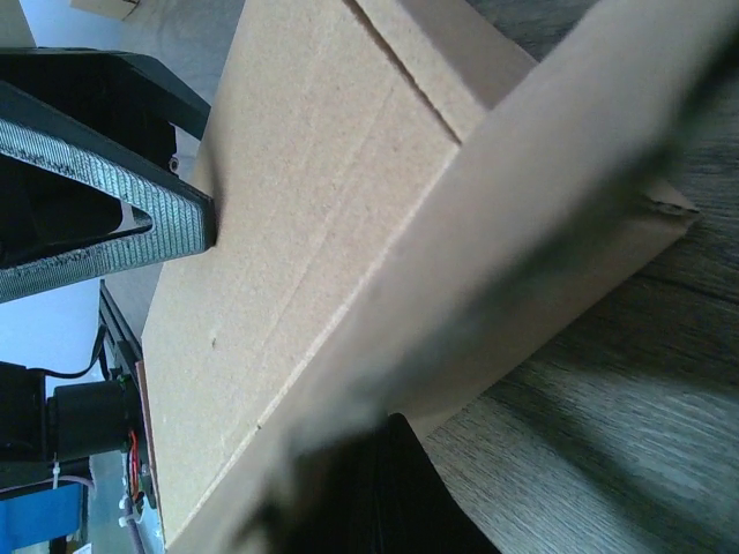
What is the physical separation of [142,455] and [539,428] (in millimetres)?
378

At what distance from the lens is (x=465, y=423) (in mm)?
119

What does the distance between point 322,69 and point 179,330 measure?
107 millimetres

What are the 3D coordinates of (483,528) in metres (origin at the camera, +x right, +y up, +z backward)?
(0.030, -0.064, -0.114)

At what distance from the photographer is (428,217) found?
0.215 feet

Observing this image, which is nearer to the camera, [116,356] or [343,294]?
[343,294]

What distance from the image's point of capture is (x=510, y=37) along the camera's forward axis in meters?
0.108

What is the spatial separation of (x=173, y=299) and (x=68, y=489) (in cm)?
86.3

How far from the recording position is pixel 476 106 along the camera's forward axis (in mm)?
57

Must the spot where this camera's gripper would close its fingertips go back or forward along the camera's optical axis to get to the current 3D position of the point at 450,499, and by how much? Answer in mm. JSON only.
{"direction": "back", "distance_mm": 35}

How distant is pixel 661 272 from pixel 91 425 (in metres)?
0.426

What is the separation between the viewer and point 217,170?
13.4 centimetres

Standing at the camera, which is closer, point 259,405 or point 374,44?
point 374,44

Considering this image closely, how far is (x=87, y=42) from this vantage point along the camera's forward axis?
575 millimetres

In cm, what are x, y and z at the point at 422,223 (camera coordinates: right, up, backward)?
(0.8, 0.8, -6.6)

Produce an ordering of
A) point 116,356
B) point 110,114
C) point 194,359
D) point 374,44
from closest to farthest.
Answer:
point 374,44
point 194,359
point 110,114
point 116,356

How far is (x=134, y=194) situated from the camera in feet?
0.387

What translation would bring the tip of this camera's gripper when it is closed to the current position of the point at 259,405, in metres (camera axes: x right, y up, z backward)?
(-0.025, 0.006, -0.003)

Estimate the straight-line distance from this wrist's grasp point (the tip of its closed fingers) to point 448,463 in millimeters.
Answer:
39

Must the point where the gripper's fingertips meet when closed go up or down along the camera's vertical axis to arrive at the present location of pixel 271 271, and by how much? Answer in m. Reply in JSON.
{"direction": "up", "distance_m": 0.036}

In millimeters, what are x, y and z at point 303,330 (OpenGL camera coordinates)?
(-12, -10, -88)

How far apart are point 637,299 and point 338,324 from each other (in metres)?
0.057

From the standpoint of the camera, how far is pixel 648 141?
0.077 m

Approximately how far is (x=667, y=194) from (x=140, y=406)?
0.414 meters

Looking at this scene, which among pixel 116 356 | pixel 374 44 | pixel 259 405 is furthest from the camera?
pixel 116 356

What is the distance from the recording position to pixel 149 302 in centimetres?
40.5
